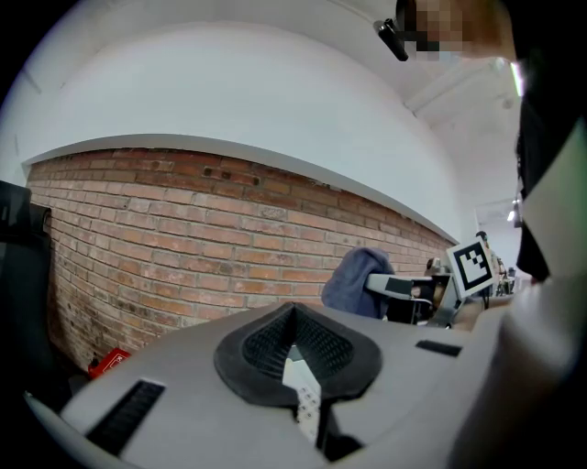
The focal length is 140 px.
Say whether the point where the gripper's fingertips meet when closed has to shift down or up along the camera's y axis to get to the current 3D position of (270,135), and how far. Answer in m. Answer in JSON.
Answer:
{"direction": "up", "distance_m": 0.389}

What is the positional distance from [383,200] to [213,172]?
0.795 m

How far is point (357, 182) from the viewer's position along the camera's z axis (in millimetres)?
521

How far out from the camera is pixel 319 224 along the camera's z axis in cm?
60.1

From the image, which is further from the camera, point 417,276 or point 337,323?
point 417,276

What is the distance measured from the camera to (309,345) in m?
0.082

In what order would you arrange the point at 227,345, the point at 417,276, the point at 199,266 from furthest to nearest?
the point at 417,276 → the point at 199,266 → the point at 227,345

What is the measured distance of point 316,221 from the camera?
23.53 inches

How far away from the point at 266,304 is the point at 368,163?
74.5 centimetres

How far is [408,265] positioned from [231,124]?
1292mm

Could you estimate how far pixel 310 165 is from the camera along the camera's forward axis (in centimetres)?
46.3

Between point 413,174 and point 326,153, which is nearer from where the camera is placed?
point 326,153

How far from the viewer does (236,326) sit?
0.068 meters

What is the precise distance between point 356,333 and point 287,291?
506 mm

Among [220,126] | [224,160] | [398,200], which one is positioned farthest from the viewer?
[398,200]

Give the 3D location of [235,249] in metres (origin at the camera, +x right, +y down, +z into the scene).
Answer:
(-0.211, 0.056, 0.482)

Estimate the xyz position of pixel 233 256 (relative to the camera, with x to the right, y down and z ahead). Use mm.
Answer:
(-218, 79, 478)

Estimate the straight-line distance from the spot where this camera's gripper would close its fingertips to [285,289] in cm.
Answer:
45.3

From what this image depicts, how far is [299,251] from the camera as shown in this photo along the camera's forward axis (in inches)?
22.07

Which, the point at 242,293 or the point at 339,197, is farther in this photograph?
the point at 339,197

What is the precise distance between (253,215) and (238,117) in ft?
1.183

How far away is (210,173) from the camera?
0.468 m

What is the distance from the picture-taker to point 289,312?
9.7cm

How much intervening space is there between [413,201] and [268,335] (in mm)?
973

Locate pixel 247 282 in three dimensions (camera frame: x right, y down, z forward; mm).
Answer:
(-171, 180, 485)

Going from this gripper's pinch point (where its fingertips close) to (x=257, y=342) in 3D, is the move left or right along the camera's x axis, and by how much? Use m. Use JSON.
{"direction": "left", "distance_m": 0.028}

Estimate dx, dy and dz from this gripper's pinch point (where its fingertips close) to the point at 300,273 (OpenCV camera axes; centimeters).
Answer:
(2.1, 10.7, 44.5)
